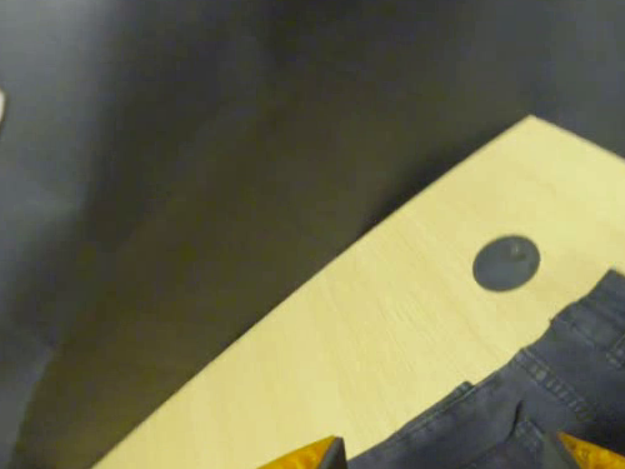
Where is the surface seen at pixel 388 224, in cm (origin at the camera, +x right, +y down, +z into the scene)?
(7.7, -1.2, 40.7)

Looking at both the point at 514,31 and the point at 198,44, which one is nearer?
the point at 198,44

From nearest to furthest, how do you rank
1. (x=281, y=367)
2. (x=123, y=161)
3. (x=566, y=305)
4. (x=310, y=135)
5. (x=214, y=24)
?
(x=566, y=305)
(x=214, y=24)
(x=123, y=161)
(x=310, y=135)
(x=281, y=367)

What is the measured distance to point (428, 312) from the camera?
30.2cm

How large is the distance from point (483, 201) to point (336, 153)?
0.14 metres

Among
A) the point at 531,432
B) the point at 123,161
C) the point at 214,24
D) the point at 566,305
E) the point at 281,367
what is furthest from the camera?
the point at 281,367

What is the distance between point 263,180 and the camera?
347 mm

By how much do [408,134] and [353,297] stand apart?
18.0cm

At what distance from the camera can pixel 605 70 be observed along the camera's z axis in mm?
309

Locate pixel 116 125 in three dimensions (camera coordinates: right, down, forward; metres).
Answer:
(-0.159, -0.097, 0.275)

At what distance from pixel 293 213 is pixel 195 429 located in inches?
12.16

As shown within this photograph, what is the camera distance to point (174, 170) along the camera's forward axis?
0.31 meters

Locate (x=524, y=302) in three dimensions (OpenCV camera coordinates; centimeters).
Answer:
(14.7, 5.3, 24.7)

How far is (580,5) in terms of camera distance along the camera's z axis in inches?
10.51

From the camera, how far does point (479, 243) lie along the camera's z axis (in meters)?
0.31

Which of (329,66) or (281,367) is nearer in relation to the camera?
(329,66)

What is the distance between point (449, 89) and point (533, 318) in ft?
0.80

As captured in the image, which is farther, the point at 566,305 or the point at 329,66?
the point at 329,66

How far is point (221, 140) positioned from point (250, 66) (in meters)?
0.07

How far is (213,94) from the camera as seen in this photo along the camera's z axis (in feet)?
0.94

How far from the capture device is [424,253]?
1.137 feet

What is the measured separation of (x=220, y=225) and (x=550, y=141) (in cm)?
32.6

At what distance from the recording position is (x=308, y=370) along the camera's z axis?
35.1 centimetres
